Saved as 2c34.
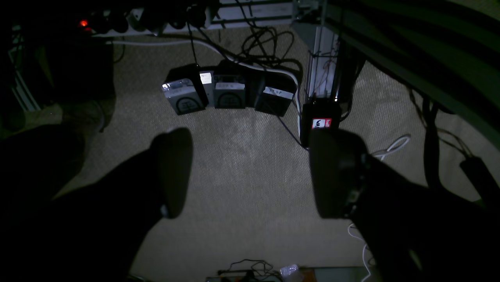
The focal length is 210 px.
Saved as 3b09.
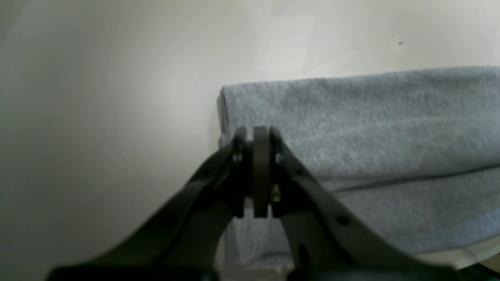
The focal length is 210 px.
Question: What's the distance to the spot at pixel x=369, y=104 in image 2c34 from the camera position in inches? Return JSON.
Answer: {"answer_in": 29.8}

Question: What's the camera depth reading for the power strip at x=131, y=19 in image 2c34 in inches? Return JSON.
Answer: {"answer_in": 16.4}

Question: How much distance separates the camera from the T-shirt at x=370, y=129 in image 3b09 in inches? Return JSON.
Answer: {"answer_in": 7.7}

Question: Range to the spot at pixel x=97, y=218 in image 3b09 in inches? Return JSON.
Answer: {"answer_in": 8.1}

